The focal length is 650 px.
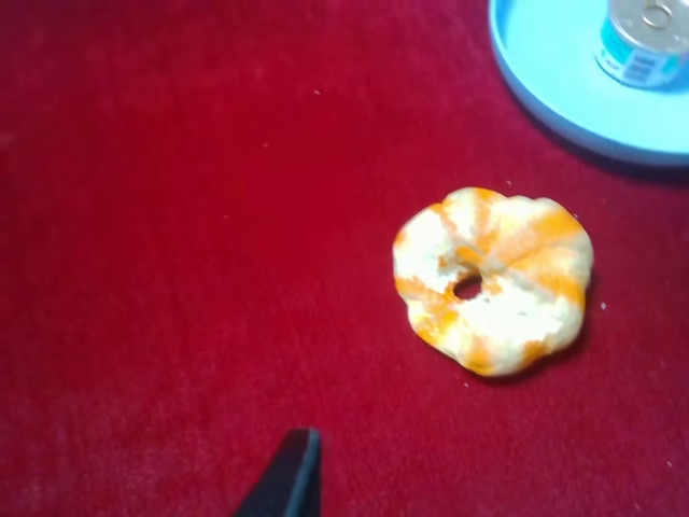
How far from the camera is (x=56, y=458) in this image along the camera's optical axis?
327 millimetres

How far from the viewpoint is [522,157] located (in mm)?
423

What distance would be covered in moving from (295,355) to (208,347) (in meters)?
0.05

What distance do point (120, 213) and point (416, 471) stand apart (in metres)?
0.23

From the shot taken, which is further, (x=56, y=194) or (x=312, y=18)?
(x=312, y=18)

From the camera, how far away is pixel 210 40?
460 mm

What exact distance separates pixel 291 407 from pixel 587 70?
0.31m

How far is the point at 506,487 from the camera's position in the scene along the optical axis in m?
0.33

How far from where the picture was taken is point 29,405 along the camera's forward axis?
33.8 cm

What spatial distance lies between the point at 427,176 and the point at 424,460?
0.17 m

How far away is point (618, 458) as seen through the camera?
0.34 m

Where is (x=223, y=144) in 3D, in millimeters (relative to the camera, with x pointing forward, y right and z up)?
(419, -82, 75)

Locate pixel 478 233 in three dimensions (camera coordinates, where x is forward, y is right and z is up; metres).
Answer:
(0.351, 0.068, 0.016)

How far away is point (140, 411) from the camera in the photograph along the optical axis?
33.9cm

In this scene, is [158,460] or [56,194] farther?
[56,194]

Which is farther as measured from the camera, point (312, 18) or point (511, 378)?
point (312, 18)

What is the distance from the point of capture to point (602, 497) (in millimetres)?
328
